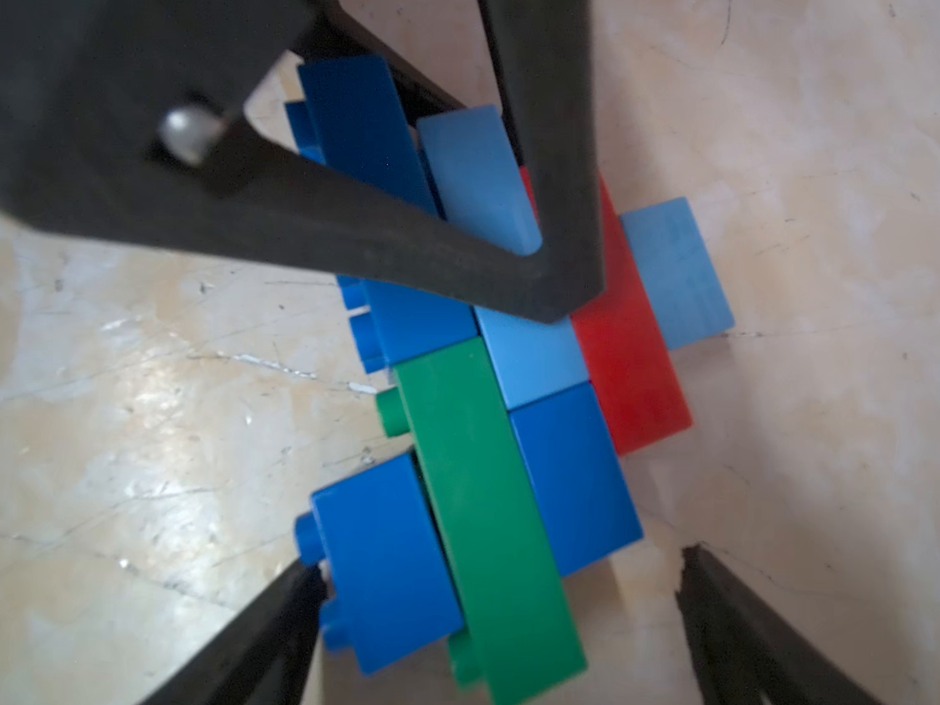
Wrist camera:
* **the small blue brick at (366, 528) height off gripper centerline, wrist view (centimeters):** 2 up
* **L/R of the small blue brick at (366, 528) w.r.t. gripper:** left
